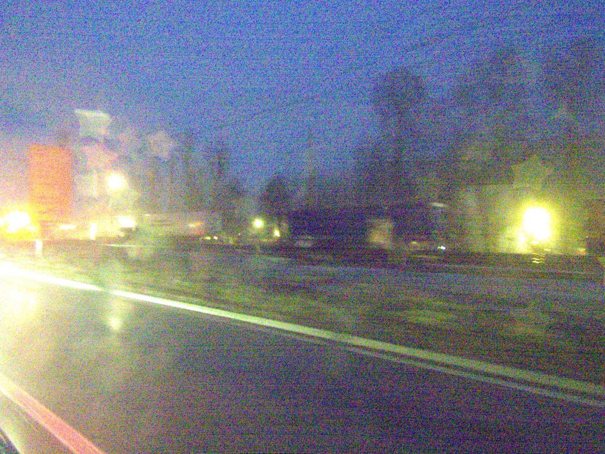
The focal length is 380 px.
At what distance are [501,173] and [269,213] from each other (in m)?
28.5

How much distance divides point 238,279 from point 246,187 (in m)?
50.6

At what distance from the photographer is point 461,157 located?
119 feet

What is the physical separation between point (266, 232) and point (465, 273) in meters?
56.7

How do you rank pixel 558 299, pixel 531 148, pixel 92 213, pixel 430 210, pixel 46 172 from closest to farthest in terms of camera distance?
pixel 558 299
pixel 46 172
pixel 92 213
pixel 430 210
pixel 531 148

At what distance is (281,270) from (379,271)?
2610 millimetres

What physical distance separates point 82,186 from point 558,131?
3635 cm

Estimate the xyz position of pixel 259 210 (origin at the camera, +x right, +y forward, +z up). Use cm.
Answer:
(-627, 5473, 228)

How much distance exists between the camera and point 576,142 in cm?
3190

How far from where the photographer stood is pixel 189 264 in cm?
1187

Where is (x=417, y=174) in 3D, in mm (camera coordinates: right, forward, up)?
(13496, 45581, 5965)

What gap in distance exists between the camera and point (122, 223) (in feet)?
184

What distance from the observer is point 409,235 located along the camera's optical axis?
98.5ft

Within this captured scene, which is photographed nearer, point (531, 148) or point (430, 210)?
point (430, 210)

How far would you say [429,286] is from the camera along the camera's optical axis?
25.4ft

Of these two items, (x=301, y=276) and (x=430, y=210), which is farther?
(x=430, y=210)

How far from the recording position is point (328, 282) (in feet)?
27.7

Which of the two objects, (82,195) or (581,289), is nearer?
(581,289)

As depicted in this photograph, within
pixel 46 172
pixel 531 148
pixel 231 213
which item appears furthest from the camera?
pixel 231 213

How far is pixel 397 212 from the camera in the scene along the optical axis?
30.7 meters

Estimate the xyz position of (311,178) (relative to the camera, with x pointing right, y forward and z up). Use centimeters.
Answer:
(130, 6055, 762)

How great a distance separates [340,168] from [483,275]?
44921 millimetres

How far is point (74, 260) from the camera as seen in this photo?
14.2 meters
